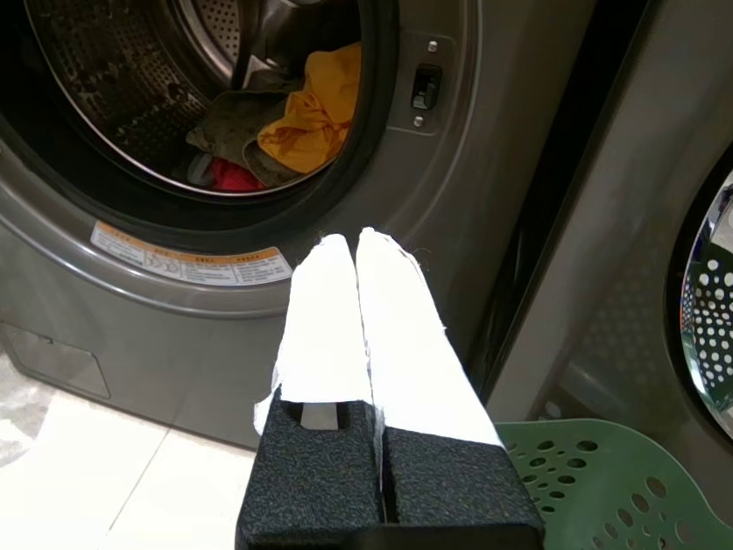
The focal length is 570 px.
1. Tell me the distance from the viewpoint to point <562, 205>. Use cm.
46.1 centimetres.
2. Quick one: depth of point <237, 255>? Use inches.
22.6 inches.
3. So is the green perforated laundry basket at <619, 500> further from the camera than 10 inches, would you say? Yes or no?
Yes.
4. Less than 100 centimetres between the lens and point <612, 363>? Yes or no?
Yes.
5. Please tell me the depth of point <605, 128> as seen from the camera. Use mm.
400 millimetres.
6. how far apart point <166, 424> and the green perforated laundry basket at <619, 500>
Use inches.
22.3 inches.
